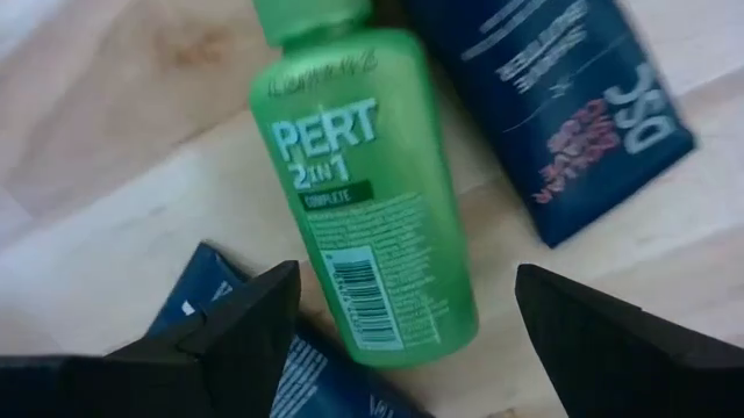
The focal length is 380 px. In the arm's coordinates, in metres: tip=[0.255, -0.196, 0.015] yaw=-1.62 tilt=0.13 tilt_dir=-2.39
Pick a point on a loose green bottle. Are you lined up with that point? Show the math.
Loose green bottle: at (366, 199)
Going straight down, the gripper lands at: (410, 278)
Offset right in the picture ≈ -0.014 m
Offset up in the picture ≈ 0.033 m
Picture right, in the arm's axes = (cos(yaw), sin(yaw)) = (cos(-1.62), sin(-1.62)) = (-0.049, -0.999)
Picture up, in the arm's axes = (-sin(yaw), cos(yaw)) = (0.999, -0.049)
Move = offset right × picture right + offset up × picture up = -0.014 × (-0.049, -0.999) + 0.033 × (0.999, -0.049) = (0.034, 0.012) m
New position = tip + move = (0.255, -0.196) + (0.034, 0.012) = (0.289, -0.184) m
Distance to move = √(0.034² + 0.012²) = 0.036 m
Lined up (within 0.02 m)? 0.036 ≥ 0.02, so no
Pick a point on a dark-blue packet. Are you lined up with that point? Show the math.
Dark-blue packet: at (558, 105)
Going straight down, the gripper lands at: (410, 278)
Offset right in the picture ≈ 0.029 m
Offset up in the picture ≈ 0.050 m
Picture right, in the arm's axes = (cos(yaw), sin(yaw)) = (cos(-1.62), sin(-1.62)) = (-0.049, -0.999)
Picture up, in the arm's axes = (-sin(yaw), cos(yaw)) = (0.999, -0.049)
Move = offset right × picture right + offset up × picture up = 0.029 × (-0.049, -0.999) + 0.050 × (0.999, -0.049) = (0.049, -0.031) m
New position = tip + move = (0.255, -0.196) + (0.049, -0.031) = (0.304, -0.227) m
Distance to move = √(0.049² + (-0.031)²) = 0.058 m
Lined up (within 0.02 m)? 0.058 ≥ 0.02, so no
